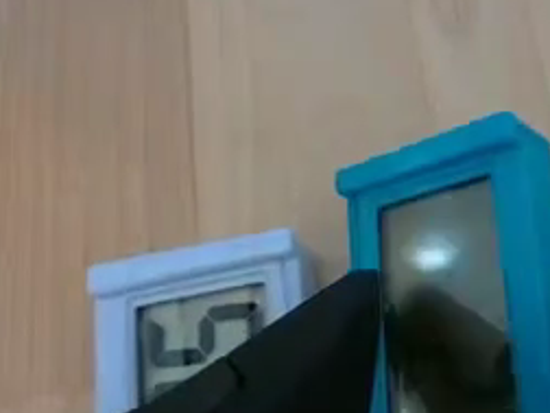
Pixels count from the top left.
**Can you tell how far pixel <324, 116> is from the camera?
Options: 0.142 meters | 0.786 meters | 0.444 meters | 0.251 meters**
0.142 meters

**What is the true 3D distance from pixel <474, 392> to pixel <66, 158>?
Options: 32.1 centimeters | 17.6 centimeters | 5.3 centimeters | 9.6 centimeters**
9.6 centimeters

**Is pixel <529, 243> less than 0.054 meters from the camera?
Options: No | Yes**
No

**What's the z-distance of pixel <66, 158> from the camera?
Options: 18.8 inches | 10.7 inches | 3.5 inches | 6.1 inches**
6.1 inches

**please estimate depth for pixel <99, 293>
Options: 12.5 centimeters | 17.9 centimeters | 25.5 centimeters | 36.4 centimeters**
12.5 centimeters

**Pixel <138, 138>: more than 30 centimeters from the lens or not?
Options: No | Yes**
No

